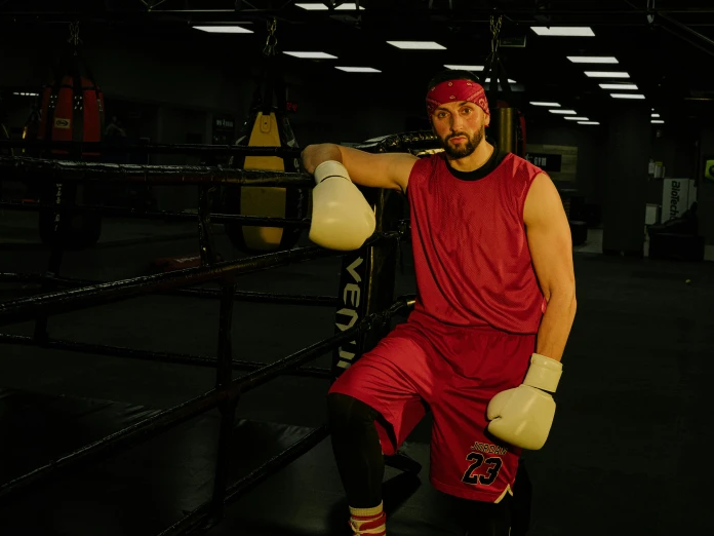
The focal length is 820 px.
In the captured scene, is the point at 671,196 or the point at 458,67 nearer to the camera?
the point at 458,67

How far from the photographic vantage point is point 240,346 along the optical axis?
5.58 metres

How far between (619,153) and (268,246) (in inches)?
370

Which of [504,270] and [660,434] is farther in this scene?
[660,434]

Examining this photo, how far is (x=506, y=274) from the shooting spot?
1.96 m

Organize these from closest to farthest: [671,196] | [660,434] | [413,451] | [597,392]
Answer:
1. [413,451]
2. [660,434]
3. [597,392]
4. [671,196]

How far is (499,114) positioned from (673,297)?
569cm

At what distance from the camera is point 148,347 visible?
5451 millimetres

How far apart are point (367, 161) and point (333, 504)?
958 mm

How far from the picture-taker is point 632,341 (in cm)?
628

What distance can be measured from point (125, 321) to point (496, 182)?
16.1 ft

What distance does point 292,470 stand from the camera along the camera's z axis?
8.45ft

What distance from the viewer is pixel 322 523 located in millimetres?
2165

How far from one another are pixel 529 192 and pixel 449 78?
0.33 meters

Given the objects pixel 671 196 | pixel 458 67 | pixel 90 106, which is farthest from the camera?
pixel 671 196

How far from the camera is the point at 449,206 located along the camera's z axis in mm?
2012

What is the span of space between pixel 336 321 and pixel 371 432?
105 centimetres

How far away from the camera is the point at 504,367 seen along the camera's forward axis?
1931 mm

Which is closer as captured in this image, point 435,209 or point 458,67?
point 435,209

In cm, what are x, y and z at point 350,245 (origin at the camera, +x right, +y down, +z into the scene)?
(-2, -5, 191)

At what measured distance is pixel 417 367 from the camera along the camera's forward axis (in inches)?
76.2

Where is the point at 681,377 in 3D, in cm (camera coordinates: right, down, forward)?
(202, 68, 510)

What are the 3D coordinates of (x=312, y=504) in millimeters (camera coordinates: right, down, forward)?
(-124, 658, 2290)
